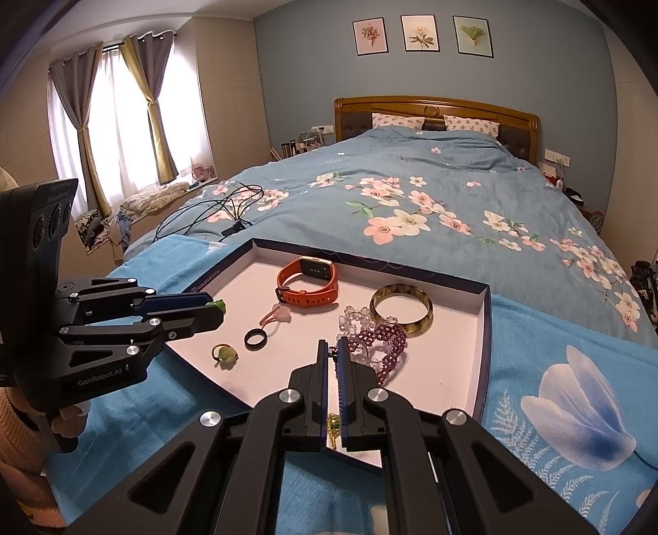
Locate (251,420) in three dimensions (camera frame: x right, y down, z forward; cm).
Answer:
(-2.4, 4.1, 6.6)

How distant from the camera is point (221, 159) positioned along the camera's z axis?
215.7 cm

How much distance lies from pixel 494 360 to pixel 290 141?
290.1 cm

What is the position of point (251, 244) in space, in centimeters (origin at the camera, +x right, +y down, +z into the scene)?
(-10.8, -5.6, 33.3)

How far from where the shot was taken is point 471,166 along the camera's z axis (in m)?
1.127

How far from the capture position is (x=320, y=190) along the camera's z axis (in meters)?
0.672

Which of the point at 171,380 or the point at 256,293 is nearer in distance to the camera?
the point at 171,380

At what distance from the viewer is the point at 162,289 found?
0.303 m

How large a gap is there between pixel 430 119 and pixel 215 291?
6.774 feet

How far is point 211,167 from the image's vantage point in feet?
7.035

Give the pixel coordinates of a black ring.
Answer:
(256, 340)

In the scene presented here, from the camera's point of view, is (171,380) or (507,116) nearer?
(171,380)

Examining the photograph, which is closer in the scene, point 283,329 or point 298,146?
point 283,329

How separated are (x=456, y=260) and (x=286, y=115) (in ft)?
8.916

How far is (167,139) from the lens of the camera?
5.914 feet

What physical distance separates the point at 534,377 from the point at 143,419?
1.148 ft

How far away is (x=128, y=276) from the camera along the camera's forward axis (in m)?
0.358

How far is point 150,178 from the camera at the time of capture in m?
1.882

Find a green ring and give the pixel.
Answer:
[224, 355]
